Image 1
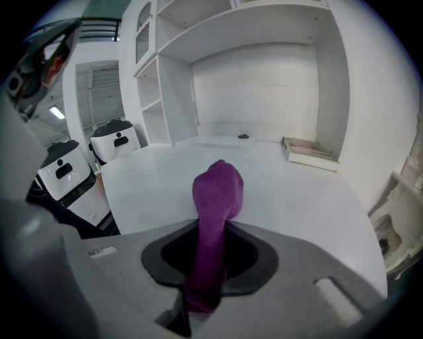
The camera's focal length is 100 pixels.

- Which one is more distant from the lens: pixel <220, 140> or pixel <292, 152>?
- pixel <220, 140>
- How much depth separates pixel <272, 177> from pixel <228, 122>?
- 33.9cm
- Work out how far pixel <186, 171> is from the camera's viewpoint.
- 24.9cm
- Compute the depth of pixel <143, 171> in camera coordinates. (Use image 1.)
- 27.8cm
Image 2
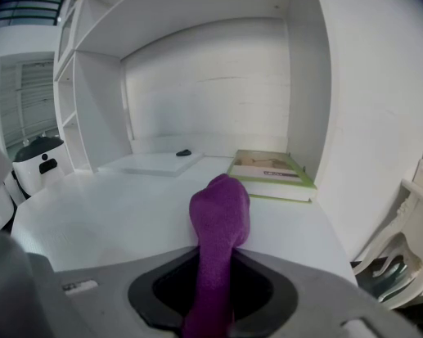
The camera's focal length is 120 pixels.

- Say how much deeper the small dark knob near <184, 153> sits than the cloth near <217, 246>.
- 34.8cm
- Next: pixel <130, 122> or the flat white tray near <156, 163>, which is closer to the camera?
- the flat white tray near <156, 163>
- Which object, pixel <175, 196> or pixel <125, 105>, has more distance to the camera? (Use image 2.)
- pixel <125, 105>
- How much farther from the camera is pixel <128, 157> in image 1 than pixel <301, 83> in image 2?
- 22.0cm
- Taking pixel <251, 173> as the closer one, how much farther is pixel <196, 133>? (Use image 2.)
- 24.6cm
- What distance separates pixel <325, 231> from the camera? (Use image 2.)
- 11.3cm
